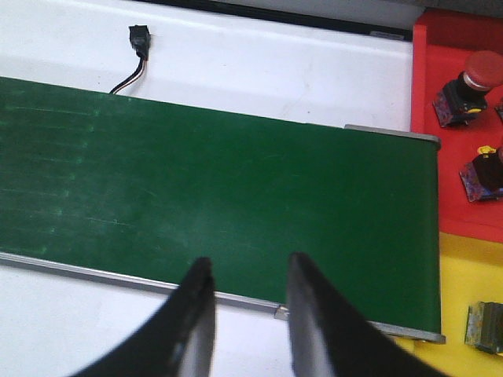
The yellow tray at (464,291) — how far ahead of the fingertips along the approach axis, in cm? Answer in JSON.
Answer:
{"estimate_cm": 18.2}
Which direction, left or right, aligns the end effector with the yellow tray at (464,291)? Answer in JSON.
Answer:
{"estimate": "right"}
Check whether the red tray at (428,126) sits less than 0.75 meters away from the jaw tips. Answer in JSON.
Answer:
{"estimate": true}
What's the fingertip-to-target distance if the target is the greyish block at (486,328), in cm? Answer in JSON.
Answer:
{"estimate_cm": 26.2}
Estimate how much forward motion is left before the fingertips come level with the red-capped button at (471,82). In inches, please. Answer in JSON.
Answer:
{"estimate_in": 9.9}
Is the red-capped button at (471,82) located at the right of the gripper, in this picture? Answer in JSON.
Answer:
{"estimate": true}
